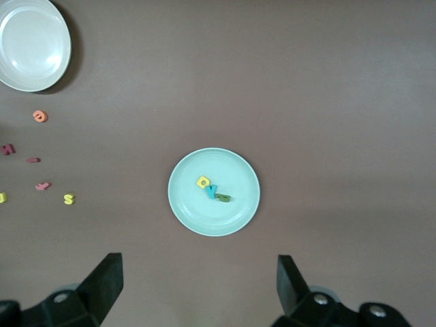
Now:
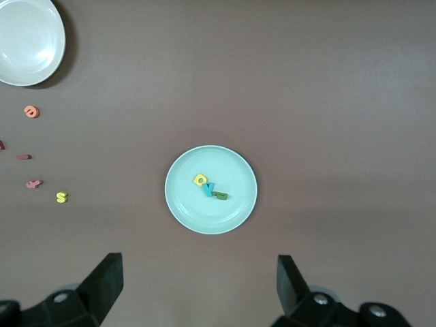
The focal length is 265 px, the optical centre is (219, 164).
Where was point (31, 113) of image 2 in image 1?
[40, 117]
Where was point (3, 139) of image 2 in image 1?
[13, 143]
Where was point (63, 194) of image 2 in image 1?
[70, 196]
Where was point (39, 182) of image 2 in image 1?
[47, 184]
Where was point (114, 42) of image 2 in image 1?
[118, 47]
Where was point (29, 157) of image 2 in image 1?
[38, 160]
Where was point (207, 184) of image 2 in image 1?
[210, 186]
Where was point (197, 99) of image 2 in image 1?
[199, 101]
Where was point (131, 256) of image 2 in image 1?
[134, 257]
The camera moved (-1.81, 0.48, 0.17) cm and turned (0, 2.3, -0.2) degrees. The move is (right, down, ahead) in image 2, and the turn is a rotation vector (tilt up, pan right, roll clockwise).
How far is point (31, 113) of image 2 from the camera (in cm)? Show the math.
In image 1: (40, 117)
Lens distortion: small
Corrected for the turn = (40, 117) rotated by (0, -2.3, 0.2) degrees = (24, 115)
Parallax in x = 24 - 31 = -7 px, too small to triangulate
Depth: about 57.7 cm
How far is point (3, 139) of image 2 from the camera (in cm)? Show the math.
In image 1: (13, 143)
Lens distortion: small
Corrected for the turn = (13, 143) rotated by (0, -2.3, 0.2) degrees = (-5, 142)
Parallax in x = -5 - 3 = -8 px, too small to triangulate
Depth: about 59.4 cm
